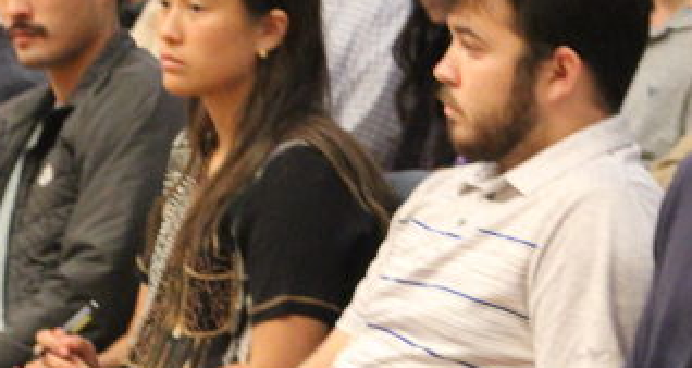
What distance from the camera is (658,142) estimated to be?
5824 mm

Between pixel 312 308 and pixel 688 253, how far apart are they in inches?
40.5

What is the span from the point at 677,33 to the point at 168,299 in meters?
1.62

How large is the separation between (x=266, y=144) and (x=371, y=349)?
639mm

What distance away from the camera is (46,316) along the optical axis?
4.92 meters

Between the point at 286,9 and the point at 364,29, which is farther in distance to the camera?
the point at 364,29

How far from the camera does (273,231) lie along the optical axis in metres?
4.19

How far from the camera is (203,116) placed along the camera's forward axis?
4.76 metres

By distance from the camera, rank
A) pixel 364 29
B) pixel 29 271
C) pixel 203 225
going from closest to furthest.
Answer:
pixel 203 225
pixel 29 271
pixel 364 29

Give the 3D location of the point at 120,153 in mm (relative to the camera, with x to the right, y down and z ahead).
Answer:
(-331, -45, 5012)

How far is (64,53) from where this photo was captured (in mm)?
5312

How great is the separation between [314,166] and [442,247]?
53 centimetres

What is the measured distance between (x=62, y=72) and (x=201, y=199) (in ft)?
3.26

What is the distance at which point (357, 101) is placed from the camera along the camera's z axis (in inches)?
280

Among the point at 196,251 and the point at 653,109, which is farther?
the point at 653,109

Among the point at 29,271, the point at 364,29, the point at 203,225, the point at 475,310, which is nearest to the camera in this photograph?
the point at 475,310

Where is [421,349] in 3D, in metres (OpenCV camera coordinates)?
(0.08, 0.18, 3.73)

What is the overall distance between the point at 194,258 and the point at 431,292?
2.41 ft

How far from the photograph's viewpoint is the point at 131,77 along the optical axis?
17.0 ft

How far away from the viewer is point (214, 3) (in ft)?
15.0

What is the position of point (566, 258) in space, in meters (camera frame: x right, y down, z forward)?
(0.23, 0.08, 3.53)

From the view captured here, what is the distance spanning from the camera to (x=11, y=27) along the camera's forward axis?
17.5 feet

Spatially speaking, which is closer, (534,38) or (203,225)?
(534,38)
